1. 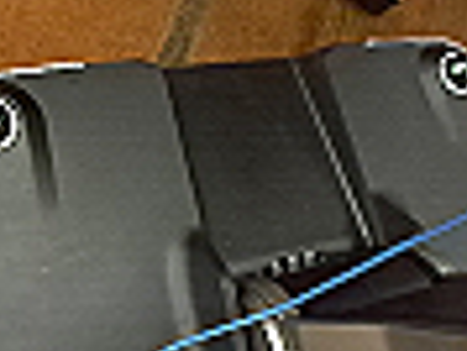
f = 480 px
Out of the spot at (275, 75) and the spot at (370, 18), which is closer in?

The spot at (275, 75).

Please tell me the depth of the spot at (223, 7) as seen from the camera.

86.7 centimetres.

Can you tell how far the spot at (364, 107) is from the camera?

54.7 centimetres.

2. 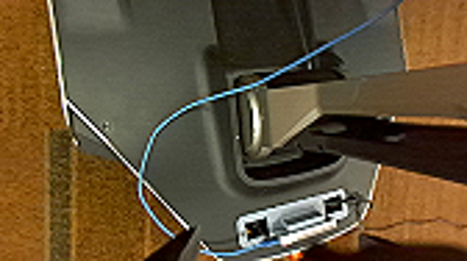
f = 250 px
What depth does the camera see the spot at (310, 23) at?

47.6 centimetres.

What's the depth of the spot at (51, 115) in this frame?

59.3 centimetres.

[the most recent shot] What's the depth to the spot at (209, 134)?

38.9 centimetres.

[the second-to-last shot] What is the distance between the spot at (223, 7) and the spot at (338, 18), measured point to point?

24.4 centimetres.

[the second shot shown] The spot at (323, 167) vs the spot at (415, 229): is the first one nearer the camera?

Yep.

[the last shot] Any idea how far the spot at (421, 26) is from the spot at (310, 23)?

77.9 centimetres.

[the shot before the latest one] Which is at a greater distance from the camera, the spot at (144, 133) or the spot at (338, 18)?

The spot at (338, 18).

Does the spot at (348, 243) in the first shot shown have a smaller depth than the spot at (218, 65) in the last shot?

Nope.

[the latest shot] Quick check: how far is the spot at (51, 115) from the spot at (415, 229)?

137.0 centimetres.

